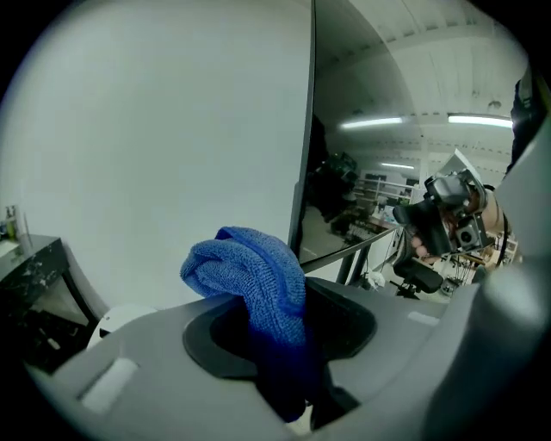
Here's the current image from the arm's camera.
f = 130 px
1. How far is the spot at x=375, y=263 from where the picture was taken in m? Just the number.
1.499
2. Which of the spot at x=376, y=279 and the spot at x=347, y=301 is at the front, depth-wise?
spot at x=347, y=301
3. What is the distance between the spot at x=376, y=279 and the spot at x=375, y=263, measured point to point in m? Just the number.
1.215
